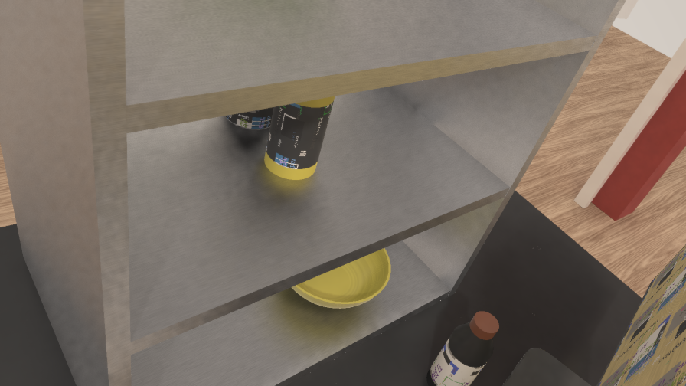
As far as I can tell, the point at column 590, row 218 is 2.224m from the camera.
As far as I can tell, the bottle at column 465, row 352 is 0.614m from the camera.
As far as I can tell, the point at column 351, row 221 is 0.547m from the camera.
As far as I can tell, the point at column 0, row 217 is 1.509m from the camera.
As far as I can tell, the point at column 63, row 78 is 0.277m from the camera.
As far as I can tell, the point at column 254, row 366 is 0.624m from the camera.
